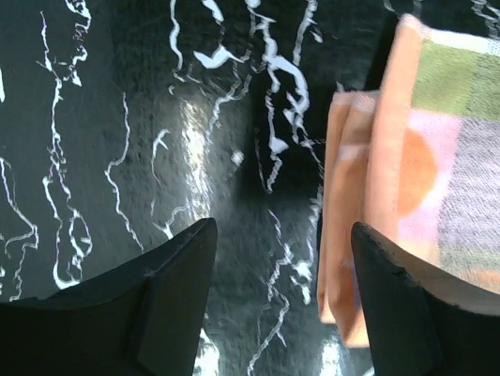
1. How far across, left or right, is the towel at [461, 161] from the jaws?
right: 86 mm
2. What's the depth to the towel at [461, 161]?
178 mm
